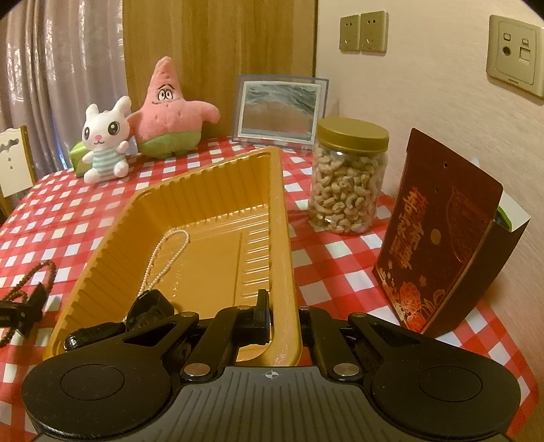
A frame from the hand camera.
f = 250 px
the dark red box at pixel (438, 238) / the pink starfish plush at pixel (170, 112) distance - 53.5 cm
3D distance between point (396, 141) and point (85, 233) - 54.2 cm
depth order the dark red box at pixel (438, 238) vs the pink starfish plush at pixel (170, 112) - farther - the pink starfish plush
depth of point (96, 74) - 96.8 cm
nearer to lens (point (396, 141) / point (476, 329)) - point (476, 329)
